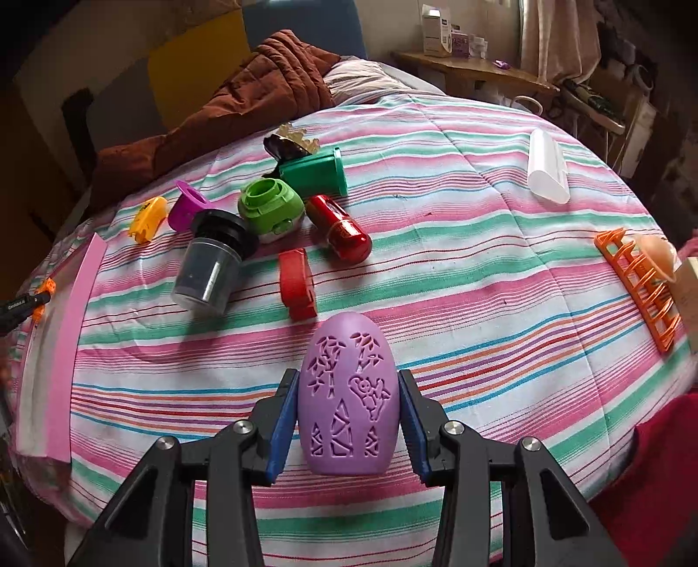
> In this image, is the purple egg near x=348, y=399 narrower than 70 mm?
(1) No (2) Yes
2
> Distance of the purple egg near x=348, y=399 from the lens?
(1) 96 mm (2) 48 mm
1
